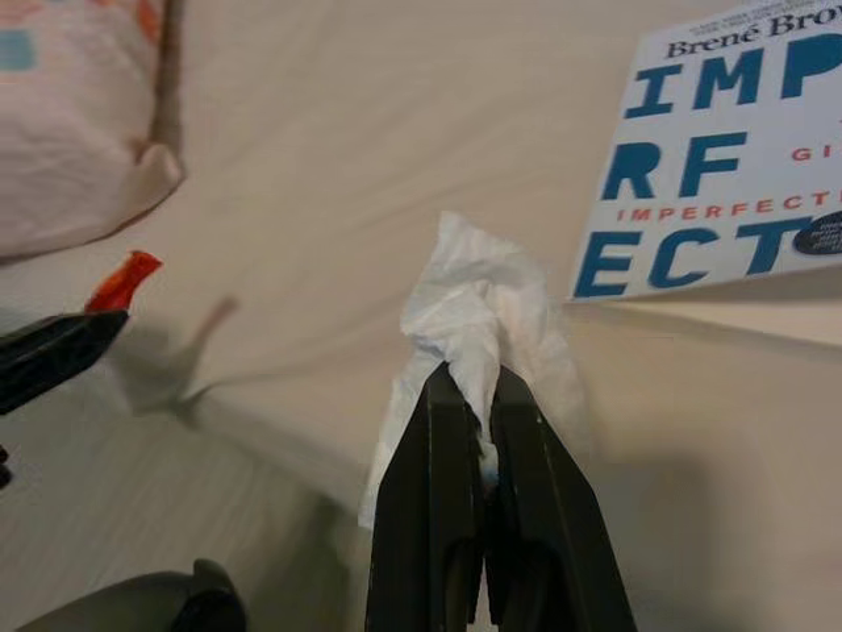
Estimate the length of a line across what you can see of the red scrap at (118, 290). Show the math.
Real span ≈ 3.9 cm
Edge pixels: (101, 313), (149, 253)
Span in the image = √((149 − 101)² + (313 − 253)²) = 77 px
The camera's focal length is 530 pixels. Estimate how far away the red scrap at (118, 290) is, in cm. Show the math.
Distance from the camera = focal length × real span ÷ span in the image = 530 × 3.9 ÷ 77 = 26.8 cm
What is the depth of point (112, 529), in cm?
84.2
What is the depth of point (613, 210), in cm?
25.4
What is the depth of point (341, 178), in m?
0.36
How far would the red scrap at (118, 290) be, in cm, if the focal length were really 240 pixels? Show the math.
Distance from the camera = focal length × real span ÷ span in the image = 240 × 3.9 ÷ 77 = 12.2 cm
